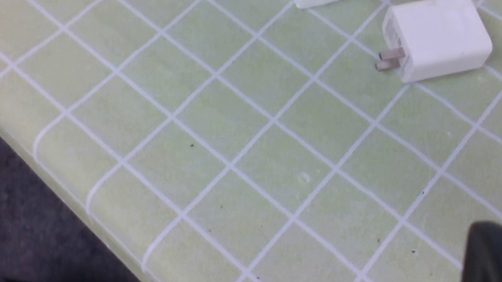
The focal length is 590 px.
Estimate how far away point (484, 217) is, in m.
0.349
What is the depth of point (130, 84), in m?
0.379
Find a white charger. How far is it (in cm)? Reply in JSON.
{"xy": [435, 36], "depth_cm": 37.0}
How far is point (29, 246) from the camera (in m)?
1.054
